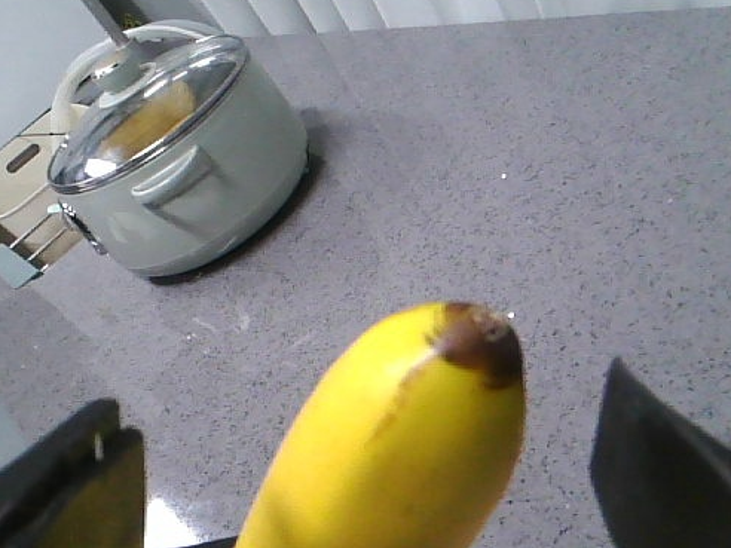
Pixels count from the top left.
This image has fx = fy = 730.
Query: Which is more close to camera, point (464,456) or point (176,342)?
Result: Point (464,456)
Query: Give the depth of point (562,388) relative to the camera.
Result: ~43.2 centimeters
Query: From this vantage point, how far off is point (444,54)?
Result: ~80.8 centimeters
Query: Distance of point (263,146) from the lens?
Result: ~68.6 centimeters
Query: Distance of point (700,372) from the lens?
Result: ~39.7 centimeters
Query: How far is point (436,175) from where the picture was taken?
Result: ~64.9 centimeters
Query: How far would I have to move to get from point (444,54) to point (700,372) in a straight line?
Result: ~51.4 centimeters
